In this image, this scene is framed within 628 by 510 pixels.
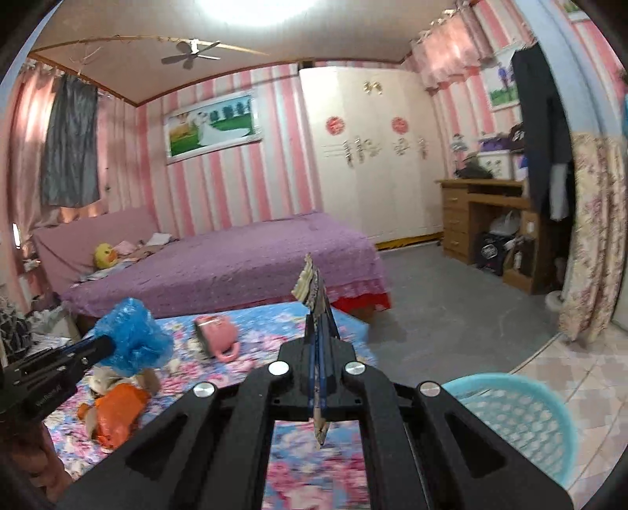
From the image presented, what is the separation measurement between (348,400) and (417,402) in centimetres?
2.3

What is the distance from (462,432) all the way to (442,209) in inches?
93.00

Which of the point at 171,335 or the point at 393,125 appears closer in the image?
the point at 171,335

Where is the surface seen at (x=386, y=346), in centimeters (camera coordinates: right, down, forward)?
(34.6, 42.6, 106.8)

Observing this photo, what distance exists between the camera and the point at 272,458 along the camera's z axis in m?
0.198

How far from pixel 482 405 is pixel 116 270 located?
7.157ft

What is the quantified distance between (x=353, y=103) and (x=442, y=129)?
113.1 cm

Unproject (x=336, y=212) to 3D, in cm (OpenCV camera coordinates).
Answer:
(22.4, -46.0, 243.0)

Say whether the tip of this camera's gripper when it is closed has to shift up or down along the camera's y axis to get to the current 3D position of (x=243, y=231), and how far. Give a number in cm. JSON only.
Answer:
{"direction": "up", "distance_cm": 28.1}

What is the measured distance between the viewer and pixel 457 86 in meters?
1.776

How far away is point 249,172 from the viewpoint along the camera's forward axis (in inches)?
109.65

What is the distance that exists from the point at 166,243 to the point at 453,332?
298.1cm

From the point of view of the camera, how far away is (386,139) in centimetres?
231.1

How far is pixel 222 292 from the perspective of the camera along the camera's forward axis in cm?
106.7

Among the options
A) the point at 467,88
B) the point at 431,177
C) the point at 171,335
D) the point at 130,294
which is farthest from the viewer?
the point at 431,177

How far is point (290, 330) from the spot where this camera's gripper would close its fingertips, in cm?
34.7

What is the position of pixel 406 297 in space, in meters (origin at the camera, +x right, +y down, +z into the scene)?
(0.605, 0.264, 1.492)

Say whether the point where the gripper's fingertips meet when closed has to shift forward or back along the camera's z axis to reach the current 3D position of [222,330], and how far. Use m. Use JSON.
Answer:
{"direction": "forward", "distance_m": 0.279}

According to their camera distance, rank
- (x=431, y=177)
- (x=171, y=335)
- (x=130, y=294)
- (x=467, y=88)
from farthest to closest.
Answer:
(x=431, y=177)
(x=467, y=88)
(x=130, y=294)
(x=171, y=335)

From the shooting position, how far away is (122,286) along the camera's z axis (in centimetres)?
105.5

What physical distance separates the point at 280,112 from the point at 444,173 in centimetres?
215.1

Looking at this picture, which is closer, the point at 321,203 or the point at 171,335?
the point at 171,335

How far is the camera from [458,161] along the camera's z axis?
206.9 centimetres

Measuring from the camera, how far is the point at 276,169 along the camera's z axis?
111.07 inches

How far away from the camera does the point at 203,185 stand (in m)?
2.737

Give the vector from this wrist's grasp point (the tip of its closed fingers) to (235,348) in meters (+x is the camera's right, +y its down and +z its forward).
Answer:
(-0.148, 0.131, 0.281)

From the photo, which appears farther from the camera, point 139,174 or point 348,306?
point 139,174
